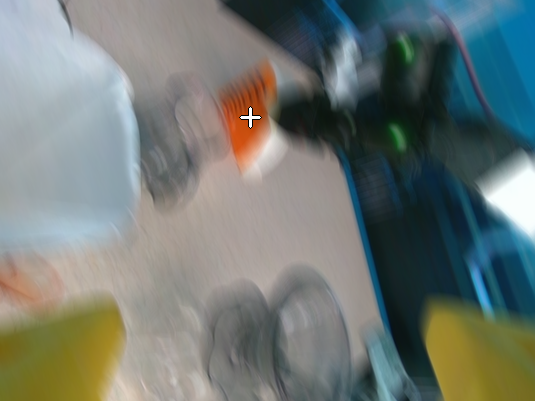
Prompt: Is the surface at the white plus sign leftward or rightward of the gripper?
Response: left

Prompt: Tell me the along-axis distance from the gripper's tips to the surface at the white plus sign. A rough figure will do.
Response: about 17 inches

